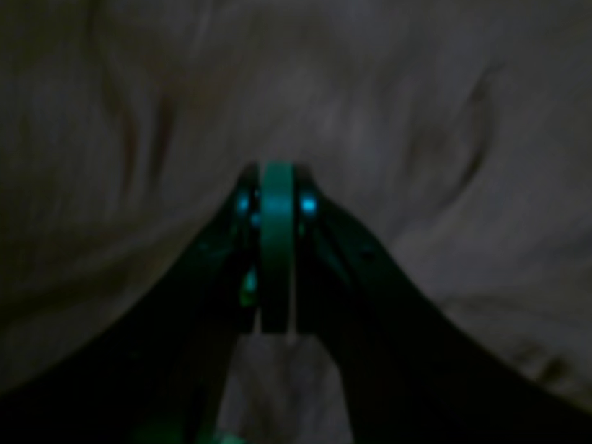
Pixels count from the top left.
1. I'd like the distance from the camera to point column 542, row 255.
17.0 centimetres from the camera.
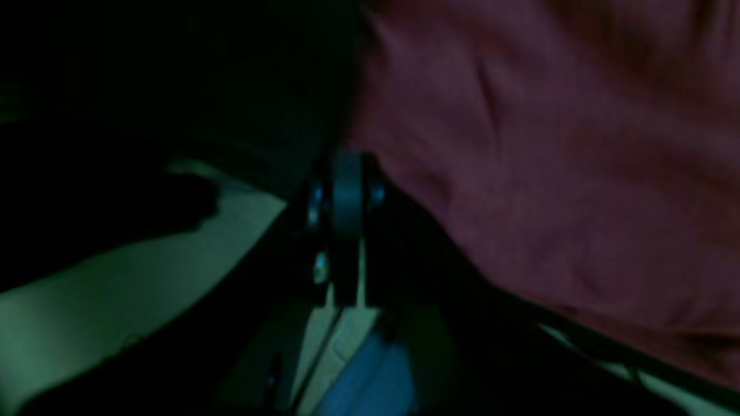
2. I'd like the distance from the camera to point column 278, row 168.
21.5 centimetres from the camera.
